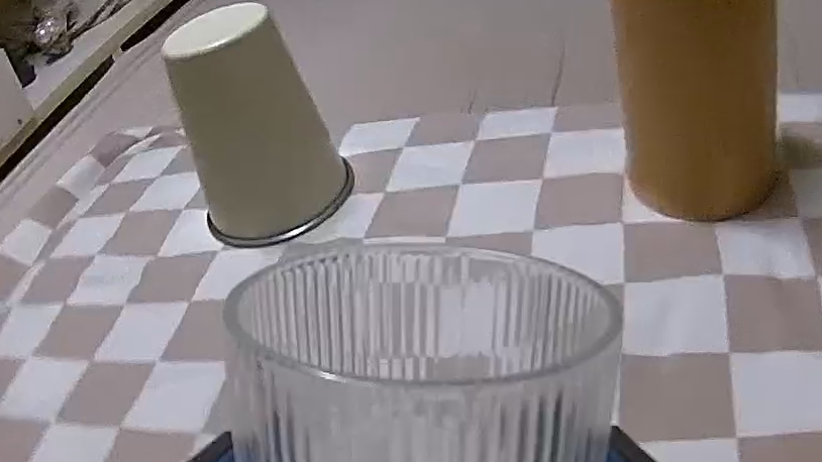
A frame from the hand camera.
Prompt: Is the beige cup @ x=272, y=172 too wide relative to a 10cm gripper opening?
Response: No.

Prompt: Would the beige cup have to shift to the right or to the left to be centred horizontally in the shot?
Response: Right.

